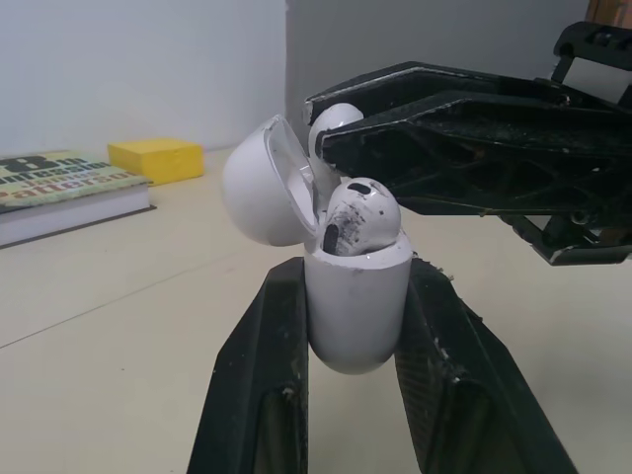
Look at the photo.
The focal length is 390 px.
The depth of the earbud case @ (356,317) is 6.9cm.
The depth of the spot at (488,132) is 8.0cm.
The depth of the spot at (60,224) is 40.8cm.
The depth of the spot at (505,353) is 6.3cm.
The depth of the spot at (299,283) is 7.4cm.
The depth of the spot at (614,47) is 10.0cm.
